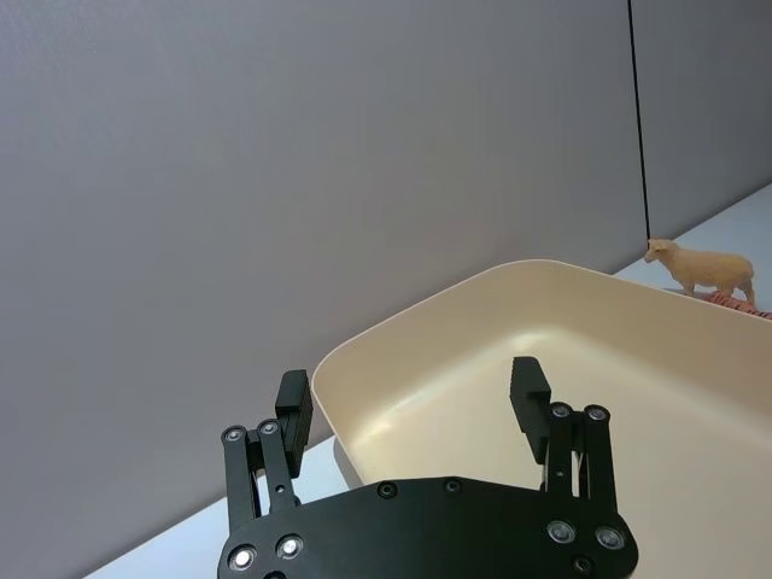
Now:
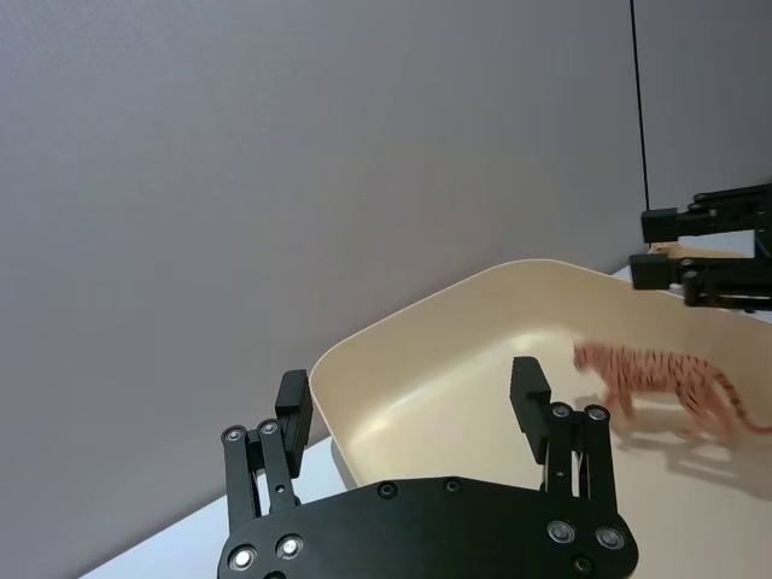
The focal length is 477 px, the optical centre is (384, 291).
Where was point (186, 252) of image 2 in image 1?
[189, 253]
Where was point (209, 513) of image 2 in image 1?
[211, 513]
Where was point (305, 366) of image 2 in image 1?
[306, 366]
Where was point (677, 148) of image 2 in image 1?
[676, 150]
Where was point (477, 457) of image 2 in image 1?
[479, 457]
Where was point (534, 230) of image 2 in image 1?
[535, 232]
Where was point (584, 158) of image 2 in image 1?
[584, 160]
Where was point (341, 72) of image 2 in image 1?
[344, 74]
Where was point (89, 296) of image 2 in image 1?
[93, 296]
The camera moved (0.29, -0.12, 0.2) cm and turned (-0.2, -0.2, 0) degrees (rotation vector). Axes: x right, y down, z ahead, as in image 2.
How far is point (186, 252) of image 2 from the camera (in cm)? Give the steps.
In image 1: (189, 253)
Lens distortion: small
With the camera's turn undone = (189, 253) rotated by (0.2, 0.2, 0) degrees = (191, 251)
Disparity in x = 191 - 186 = 5 px, too small to triangulate
Depth by eye ≈ 33.0 cm
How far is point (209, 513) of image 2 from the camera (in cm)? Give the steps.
In image 1: (211, 513)
Lens distortion: small
With the camera's turn undone = (211, 513) rotated by (0.2, 0.2, 0) degrees = (213, 511)
Disparity in x = 213 - 209 = 4 px, too small to triangulate
Depth by eye ≈ 37.8 cm
